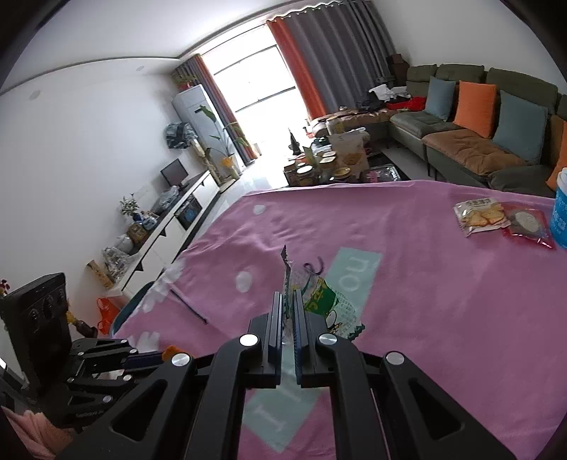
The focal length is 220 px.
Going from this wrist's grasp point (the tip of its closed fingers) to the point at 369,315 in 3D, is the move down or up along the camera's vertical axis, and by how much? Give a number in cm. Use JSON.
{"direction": "down", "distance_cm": 2.2}

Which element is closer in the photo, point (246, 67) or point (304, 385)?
point (304, 385)

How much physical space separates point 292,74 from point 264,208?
3460mm

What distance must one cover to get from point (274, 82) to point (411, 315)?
3940 millimetres

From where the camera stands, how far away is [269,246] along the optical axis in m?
0.278

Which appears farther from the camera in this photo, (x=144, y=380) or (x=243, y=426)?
(x=243, y=426)

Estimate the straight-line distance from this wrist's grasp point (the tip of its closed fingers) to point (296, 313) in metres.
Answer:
0.032

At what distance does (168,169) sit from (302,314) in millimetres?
2910

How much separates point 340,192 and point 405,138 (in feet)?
5.833

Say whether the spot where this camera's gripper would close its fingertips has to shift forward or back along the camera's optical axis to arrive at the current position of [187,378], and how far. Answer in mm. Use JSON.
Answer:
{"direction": "back", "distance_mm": 71}

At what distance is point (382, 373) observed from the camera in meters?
0.062

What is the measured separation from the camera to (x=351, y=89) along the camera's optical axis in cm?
271.7

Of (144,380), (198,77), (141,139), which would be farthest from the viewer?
(198,77)

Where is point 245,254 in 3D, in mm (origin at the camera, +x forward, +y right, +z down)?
(287, -53, 13)

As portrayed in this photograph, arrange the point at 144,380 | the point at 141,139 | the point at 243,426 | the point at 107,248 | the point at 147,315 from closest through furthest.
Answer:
1. the point at 144,380
2. the point at 243,426
3. the point at 147,315
4. the point at 107,248
5. the point at 141,139

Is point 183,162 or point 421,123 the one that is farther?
point 183,162

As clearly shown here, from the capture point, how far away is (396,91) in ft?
6.345

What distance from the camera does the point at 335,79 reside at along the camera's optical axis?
8.686 feet

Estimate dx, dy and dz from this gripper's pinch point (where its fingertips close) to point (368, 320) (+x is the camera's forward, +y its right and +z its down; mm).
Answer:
(29, 65, 25)

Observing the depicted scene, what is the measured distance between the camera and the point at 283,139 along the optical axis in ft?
12.021

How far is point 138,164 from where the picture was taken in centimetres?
201.0

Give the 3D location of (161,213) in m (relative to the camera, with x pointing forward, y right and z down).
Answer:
(2.076, -1.352, -0.333)

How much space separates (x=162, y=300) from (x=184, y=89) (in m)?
3.764

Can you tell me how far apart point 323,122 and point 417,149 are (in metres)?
1.198

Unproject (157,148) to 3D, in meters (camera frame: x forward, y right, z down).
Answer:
(2.328, -1.705, -1.287)

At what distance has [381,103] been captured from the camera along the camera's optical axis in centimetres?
197.4

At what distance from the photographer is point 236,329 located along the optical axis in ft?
0.661
